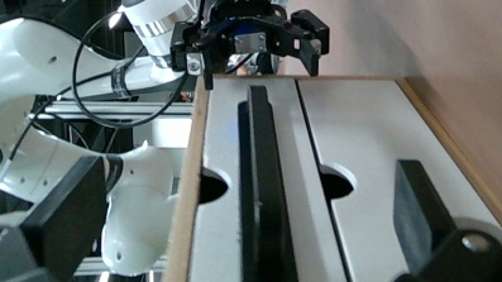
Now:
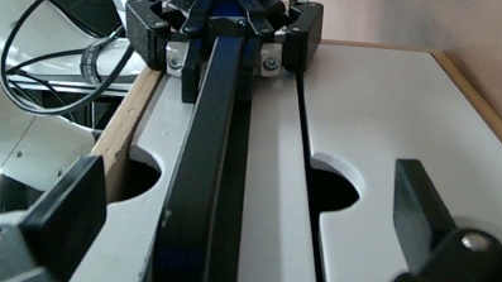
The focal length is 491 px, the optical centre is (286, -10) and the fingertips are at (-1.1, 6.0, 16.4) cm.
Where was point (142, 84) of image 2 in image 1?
[201, 106]
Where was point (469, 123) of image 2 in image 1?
[424, 135]
